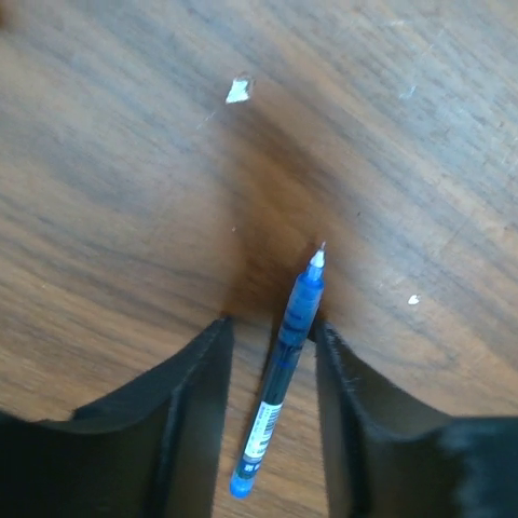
For the uncapped blue pen, the width is 10 millimeters.
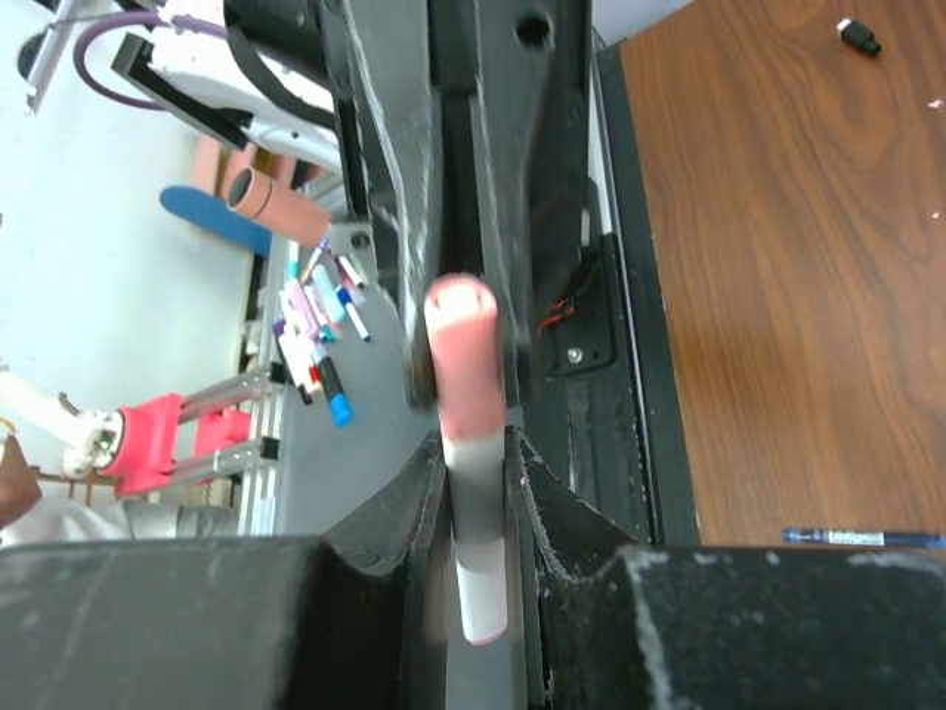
For the pink pen cap, the width is 12 millimeters.
